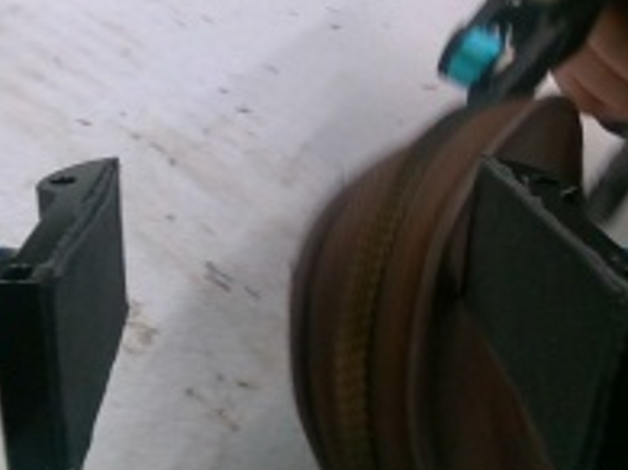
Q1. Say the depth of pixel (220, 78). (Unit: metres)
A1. Approximately 0.245 meters.

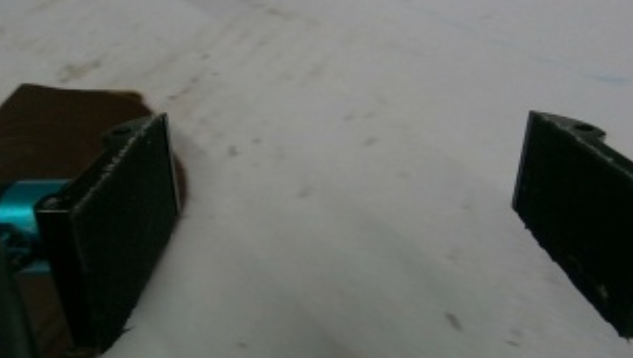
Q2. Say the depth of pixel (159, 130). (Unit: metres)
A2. Approximately 0.103 meters.

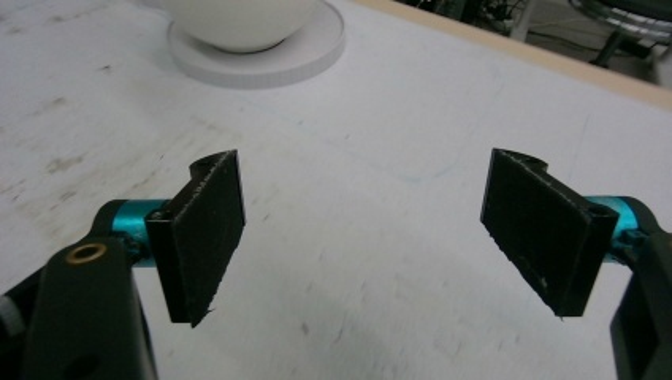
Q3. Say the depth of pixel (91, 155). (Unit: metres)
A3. Approximately 0.235 meters.

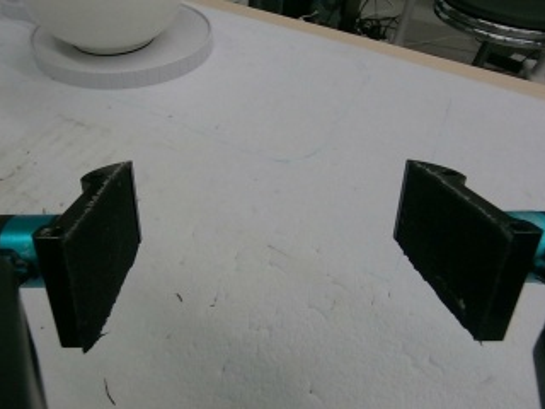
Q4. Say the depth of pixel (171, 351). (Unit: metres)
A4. Approximately 0.158 meters.

